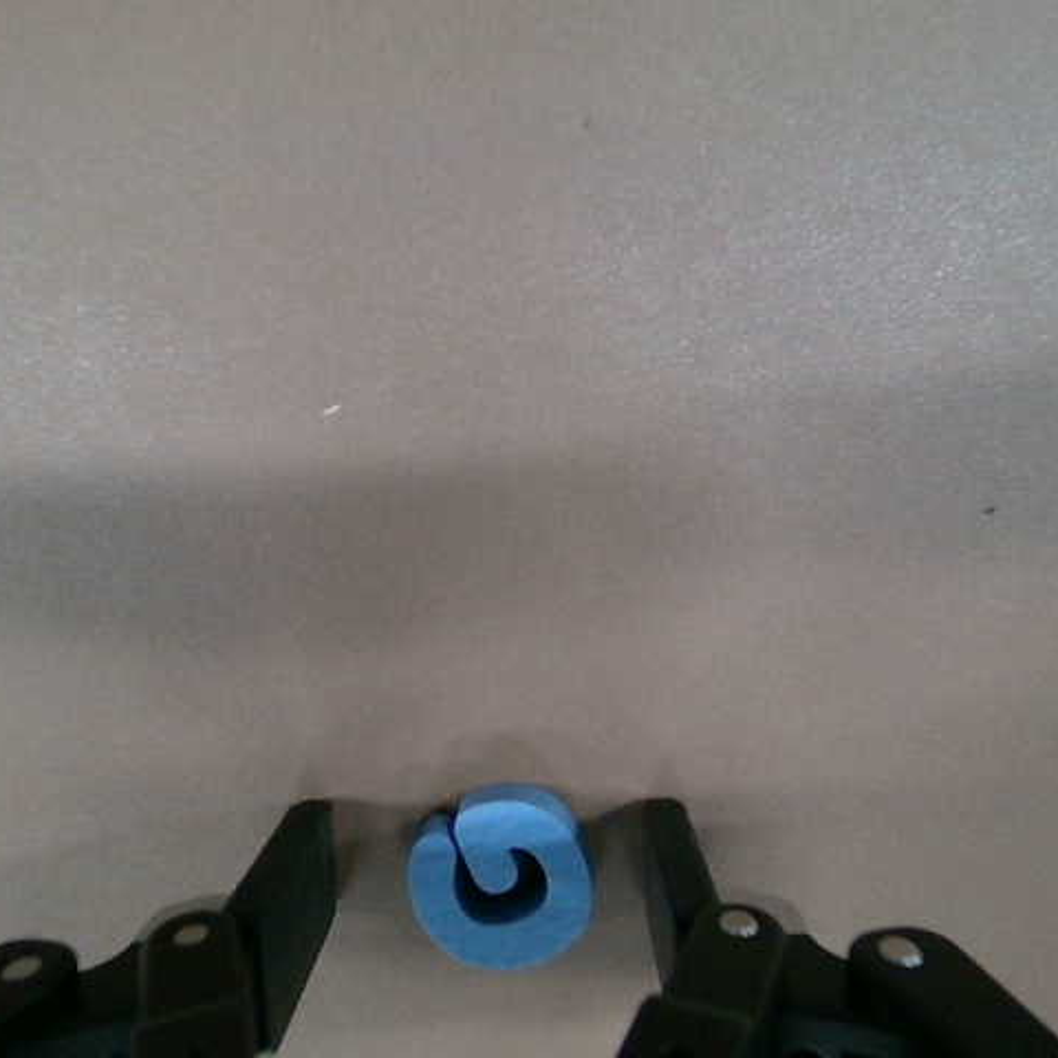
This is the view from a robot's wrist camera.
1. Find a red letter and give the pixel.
Red letter not found
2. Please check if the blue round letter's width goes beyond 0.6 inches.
Yes
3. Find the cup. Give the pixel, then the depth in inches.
No cup in this image
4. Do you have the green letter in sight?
No
